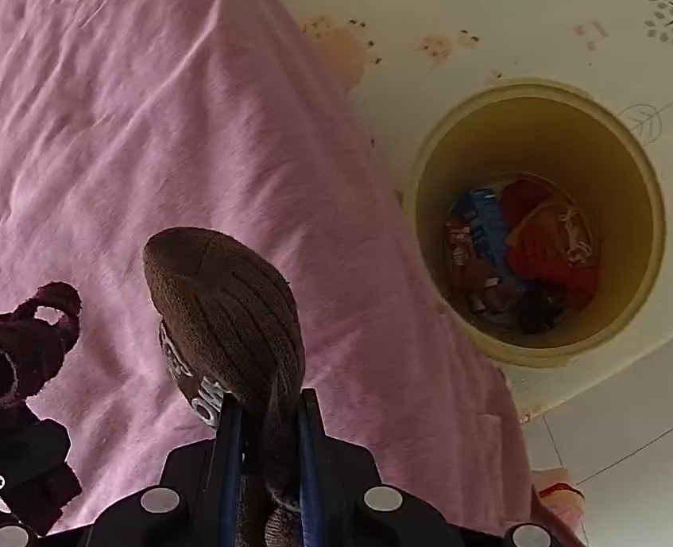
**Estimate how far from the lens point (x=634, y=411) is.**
64.5 centimeters

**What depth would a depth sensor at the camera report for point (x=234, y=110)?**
27.3 centimeters

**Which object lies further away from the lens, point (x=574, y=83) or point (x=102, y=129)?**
point (x=574, y=83)

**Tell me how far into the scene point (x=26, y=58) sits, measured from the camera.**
33.6 centimeters

